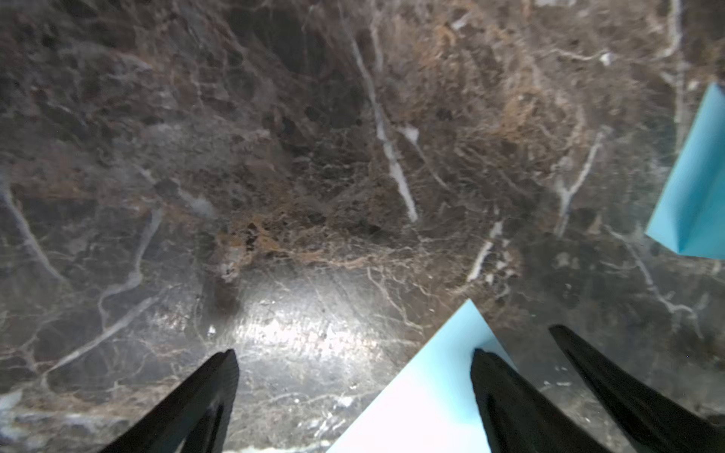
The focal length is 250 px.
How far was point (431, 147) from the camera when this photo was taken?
12.9 cm

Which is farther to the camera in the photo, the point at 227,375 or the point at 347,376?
the point at 347,376

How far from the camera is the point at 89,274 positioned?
9.5 centimetres

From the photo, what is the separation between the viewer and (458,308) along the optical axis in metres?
0.154

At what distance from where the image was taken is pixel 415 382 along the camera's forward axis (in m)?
0.154

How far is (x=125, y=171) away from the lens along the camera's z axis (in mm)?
93

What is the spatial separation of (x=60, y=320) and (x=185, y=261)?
0.150 ft

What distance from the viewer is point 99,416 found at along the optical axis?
104mm

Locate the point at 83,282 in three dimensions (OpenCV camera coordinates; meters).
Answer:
(-0.102, 0.022, 0.095)

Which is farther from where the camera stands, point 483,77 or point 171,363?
point 483,77

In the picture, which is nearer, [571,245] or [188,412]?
[188,412]

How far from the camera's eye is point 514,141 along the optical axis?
0.477 feet

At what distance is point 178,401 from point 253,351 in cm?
5.1

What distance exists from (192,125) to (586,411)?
1.146 feet

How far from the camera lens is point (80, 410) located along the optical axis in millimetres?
102

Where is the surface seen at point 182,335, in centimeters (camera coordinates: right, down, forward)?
(-7.4, 4.6, 10.8)

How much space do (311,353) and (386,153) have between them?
10.1 centimetres

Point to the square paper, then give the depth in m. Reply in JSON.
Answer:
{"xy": [423, 392], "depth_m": 0.157}
